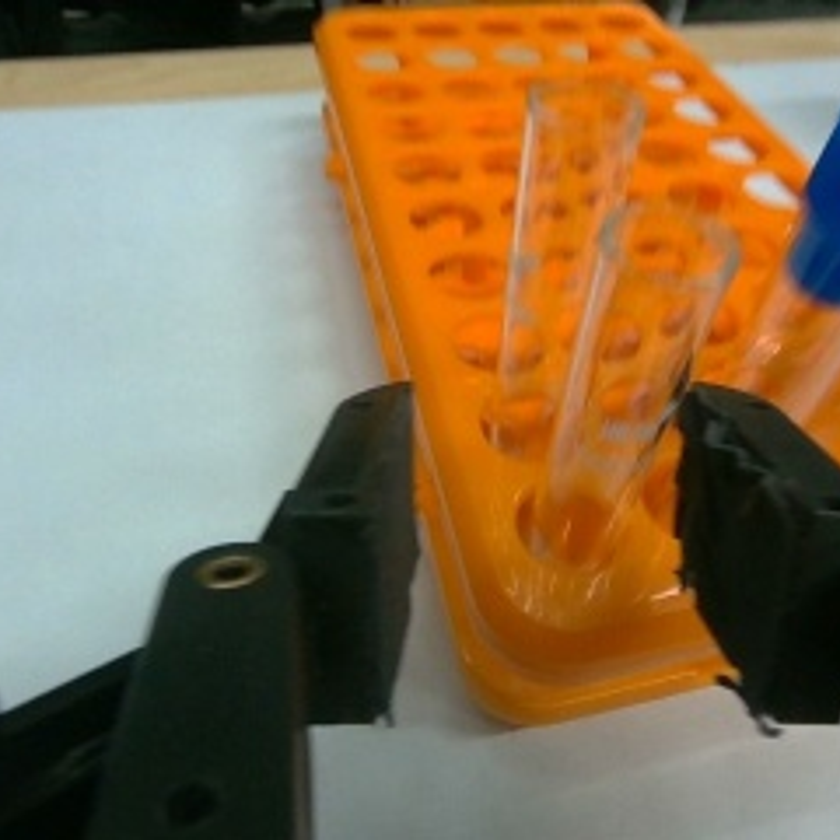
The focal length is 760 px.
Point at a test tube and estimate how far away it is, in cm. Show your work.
Location: (645, 309)
Opposite edges: (571, 365), (674, 408)
Size in pixels = sqrt((674 - 571)^2 + (408 - 365)^2) = 112 px
Real size ≈ 1.4 cm
Distance from the camera = focal length * real size / size in pixels = 760 * 1.4 / 112 = 9.5 cm
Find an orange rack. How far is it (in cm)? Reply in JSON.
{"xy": [579, 638], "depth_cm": 11.4}
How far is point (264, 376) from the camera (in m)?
0.210
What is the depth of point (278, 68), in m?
0.382
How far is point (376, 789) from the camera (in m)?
0.140
